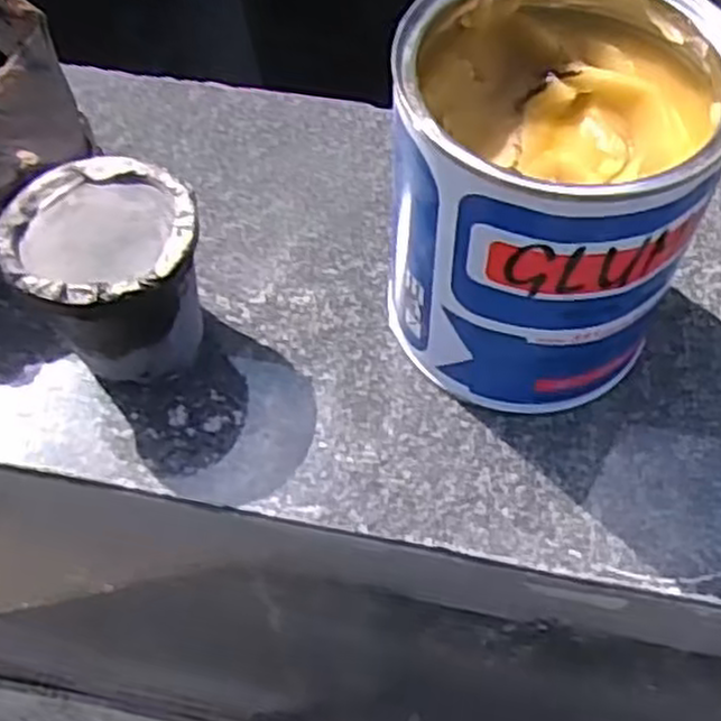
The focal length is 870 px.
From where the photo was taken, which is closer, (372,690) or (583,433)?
(583,433)

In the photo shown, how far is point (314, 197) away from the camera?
1.264 ft

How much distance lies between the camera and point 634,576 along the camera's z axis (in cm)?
29.4

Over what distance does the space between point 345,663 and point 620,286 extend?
1230mm

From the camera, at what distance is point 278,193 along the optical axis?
1.277 feet

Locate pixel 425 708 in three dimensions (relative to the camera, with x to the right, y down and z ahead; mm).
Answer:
(103, 551, 1396)

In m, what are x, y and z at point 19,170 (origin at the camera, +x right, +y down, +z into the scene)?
(-0.129, -0.072, 0.331)

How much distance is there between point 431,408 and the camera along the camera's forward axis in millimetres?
330

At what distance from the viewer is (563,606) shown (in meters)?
0.343

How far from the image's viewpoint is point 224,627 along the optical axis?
4.465ft

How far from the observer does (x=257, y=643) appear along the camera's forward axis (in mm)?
1371

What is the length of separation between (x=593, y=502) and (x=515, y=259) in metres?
0.105

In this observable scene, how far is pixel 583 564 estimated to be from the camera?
0.296 m

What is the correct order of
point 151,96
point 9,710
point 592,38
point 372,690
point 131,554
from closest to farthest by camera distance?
point 592,38, point 151,96, point 9,710, point 372,690, point 131,554

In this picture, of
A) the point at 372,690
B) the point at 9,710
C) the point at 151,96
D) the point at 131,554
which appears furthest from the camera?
the point at 131,554

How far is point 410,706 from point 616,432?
118.7 centimetres

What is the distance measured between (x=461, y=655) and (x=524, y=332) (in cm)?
124.6

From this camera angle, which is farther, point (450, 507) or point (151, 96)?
point (151, 96)

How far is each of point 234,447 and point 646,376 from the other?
0.519 ft

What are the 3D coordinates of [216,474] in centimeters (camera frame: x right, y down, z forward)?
(-5.2, 4.1, 31.8)

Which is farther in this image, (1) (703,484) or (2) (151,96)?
(2) (151,96)

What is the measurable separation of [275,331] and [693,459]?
0.166m

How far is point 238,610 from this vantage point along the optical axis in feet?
4.478
